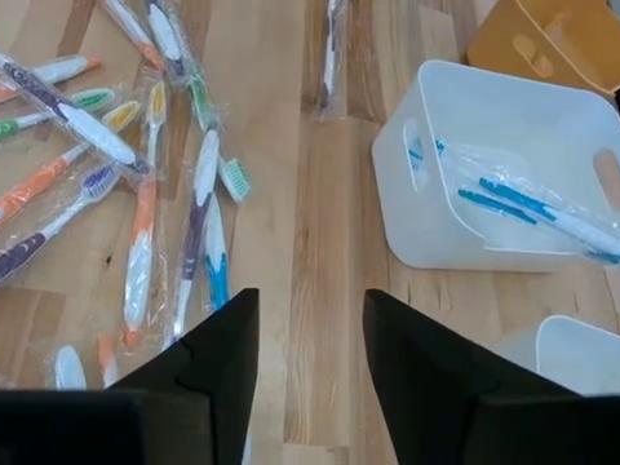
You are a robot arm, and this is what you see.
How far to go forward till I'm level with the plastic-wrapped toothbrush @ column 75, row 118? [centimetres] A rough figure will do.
18 centimetres

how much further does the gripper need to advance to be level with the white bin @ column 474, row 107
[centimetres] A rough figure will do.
27 centimetres

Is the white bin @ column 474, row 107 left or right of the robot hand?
Right

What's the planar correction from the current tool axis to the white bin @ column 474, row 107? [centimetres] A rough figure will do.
Right by 16 centimetres / up by 3 centimetres

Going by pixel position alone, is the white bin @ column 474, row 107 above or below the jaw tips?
Above

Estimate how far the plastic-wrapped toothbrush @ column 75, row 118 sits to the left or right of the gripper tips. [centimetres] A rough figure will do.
Left by 14 centimetres

